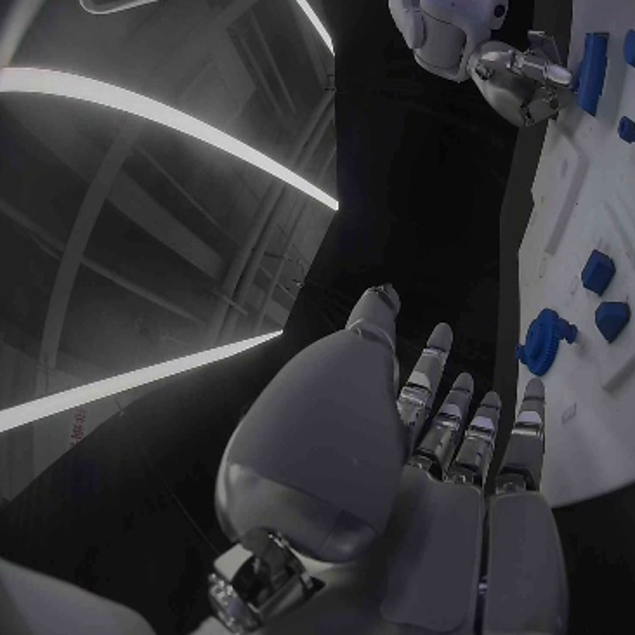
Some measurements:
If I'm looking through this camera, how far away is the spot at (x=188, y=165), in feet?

6.8 feet.

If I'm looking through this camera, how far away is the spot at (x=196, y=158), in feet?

6.9 feet.

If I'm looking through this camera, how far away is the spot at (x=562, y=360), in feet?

0.4 feet.

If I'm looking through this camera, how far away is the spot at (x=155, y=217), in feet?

6.4 feet.

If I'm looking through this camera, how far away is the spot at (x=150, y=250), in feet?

6.7 feet.

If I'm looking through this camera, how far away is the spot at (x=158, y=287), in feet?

7.2 feet.

